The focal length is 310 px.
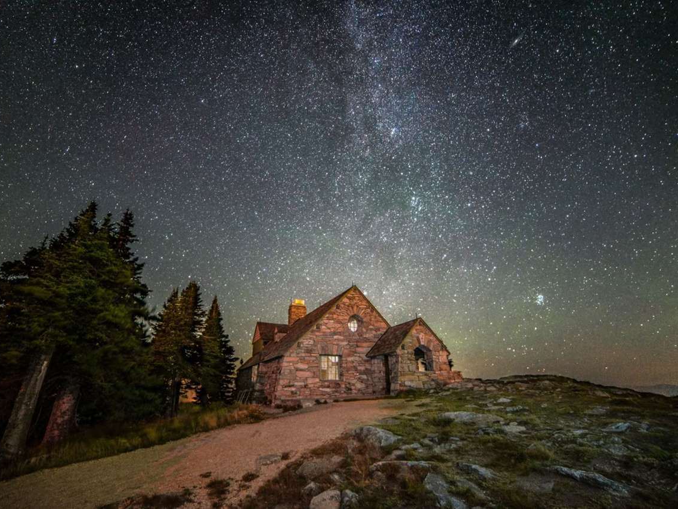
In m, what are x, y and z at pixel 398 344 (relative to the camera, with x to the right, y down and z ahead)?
(3.46, 5.39, 18.80)

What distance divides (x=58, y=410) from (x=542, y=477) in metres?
15.5

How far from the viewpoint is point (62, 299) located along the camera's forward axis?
10068 millimetres

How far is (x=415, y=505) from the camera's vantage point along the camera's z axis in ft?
14.5

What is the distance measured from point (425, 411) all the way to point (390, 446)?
14.5 ft

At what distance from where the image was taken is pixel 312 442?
8063mm

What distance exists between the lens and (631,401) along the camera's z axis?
33.5ft

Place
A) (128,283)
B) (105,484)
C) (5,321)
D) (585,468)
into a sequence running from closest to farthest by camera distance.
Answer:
(585,468)
(105,484)
(5,321)
(128,283)

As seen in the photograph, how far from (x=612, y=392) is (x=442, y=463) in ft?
37.5

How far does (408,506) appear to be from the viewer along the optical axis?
14.5ft

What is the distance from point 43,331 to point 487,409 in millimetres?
14677

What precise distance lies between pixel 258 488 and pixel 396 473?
2.49 meters

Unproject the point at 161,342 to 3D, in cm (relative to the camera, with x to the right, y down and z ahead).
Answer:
(-1235, 615, 2112)

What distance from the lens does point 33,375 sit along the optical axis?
970cm

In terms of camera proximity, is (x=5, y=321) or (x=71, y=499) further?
(x=5, y=321)

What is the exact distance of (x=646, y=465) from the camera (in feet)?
17.2

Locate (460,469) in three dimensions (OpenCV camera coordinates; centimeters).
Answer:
(206, 368, 542)

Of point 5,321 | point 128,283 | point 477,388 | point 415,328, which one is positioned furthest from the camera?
point 415,328

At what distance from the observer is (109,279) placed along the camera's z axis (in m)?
11.9

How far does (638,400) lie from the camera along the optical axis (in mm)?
10732

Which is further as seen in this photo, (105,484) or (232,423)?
(232,423)

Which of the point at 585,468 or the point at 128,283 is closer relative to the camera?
the point at 585,468

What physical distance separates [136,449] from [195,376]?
1401cm
